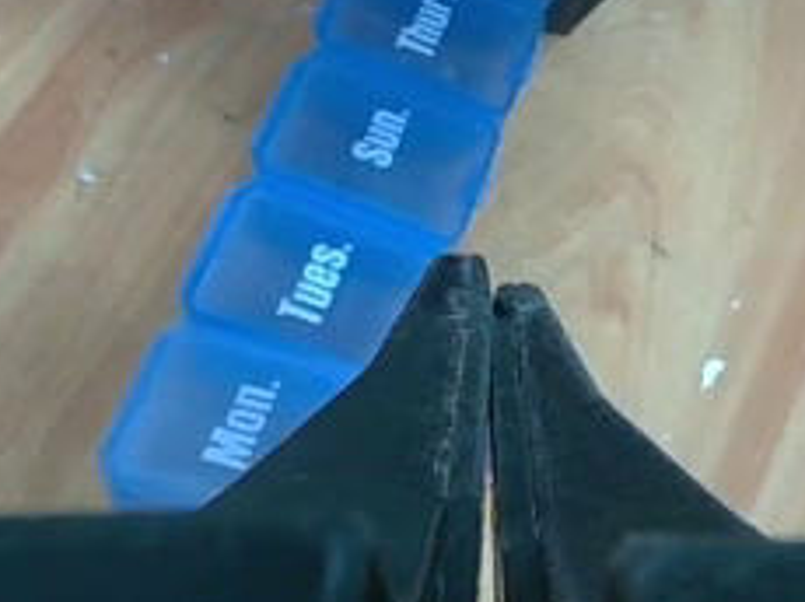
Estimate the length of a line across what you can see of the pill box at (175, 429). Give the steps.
Real span ~ 3.1 cm
Edge pixels: (109, 487), (271, 348)
Apparent span = sqrt((271 - 109)**2 + (487 - 348)**2) = 213 px
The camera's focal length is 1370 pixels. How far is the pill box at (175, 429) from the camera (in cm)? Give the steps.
Distance = focal length * real span / apparent span = 1370 * 3.1 / 213 = 19.9 cm
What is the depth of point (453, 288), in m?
0.135
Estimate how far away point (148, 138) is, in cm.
25.2
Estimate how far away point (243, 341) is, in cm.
21.1
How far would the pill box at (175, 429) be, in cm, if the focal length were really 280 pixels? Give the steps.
Distance = focal length * real span / apparent span = 280 * 3.1 / 213 = 4.1 cm
